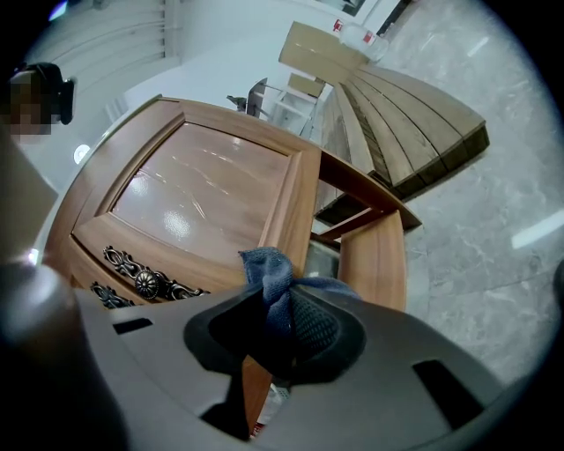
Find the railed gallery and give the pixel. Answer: I don't see a railed gallery.
Which lies at a shorter distance from the camera: the blue cloth or pixel (x=375, y=193)? Answer: The blue cloth.
At which pixel can you see any cabinet door, and how far away, in centimeters? Answer: (x=204, y=198), 13.3cm
